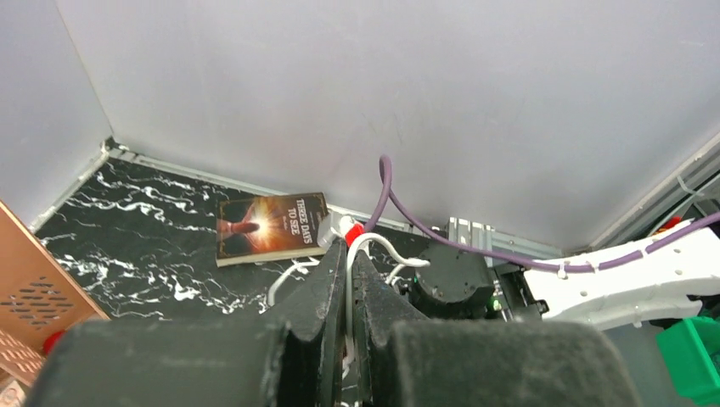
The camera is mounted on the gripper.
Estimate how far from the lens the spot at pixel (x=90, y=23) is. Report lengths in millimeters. 592 millimeters
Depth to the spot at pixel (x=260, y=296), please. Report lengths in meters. 0.605 meters
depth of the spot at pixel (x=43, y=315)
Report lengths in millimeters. 468 millimeters
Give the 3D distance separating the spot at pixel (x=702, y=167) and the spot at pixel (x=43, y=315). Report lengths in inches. 37.2 inches
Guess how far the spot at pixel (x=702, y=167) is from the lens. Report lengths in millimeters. 541 millimeters
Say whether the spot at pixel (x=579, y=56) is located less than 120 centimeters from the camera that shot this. yes
